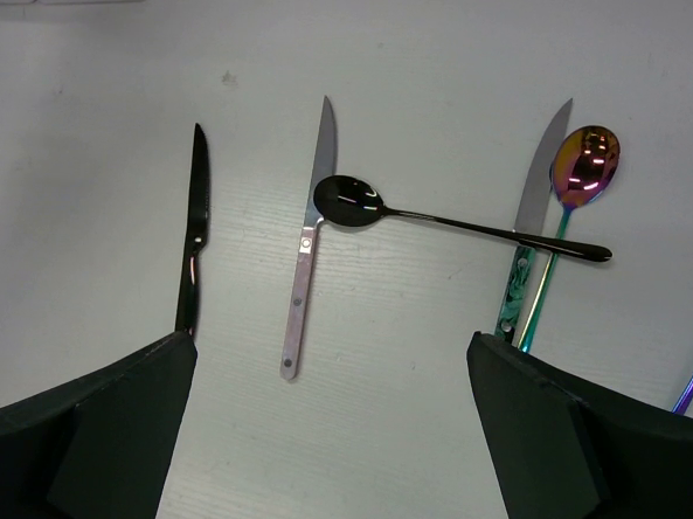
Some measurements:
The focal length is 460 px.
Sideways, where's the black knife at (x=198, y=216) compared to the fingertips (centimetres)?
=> Maybe 11.1 centimetres to the left.
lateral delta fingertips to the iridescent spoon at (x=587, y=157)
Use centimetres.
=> Looks like 17.0 centimetres to the right.
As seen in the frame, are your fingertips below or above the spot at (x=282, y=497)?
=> The fingertips appear above the spot at (x=282, y=497) in the frame.
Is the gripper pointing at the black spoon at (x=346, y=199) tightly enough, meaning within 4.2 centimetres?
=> no
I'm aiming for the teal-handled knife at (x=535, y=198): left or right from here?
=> Should be right.
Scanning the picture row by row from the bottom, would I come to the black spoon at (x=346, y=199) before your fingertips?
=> No.
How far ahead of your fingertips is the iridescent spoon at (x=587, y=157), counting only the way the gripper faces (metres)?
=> Around 0.177 metres forward.
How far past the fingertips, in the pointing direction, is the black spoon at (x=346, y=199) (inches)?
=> 7.4 inches along the approach axis.
